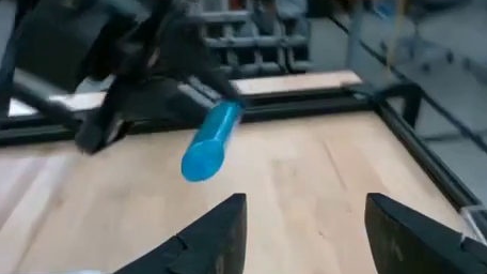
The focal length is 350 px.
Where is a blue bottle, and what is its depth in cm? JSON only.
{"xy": [203, 156], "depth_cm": 22.1}
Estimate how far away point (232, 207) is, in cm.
9.2
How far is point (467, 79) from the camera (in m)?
2.737
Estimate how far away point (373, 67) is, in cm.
296.7
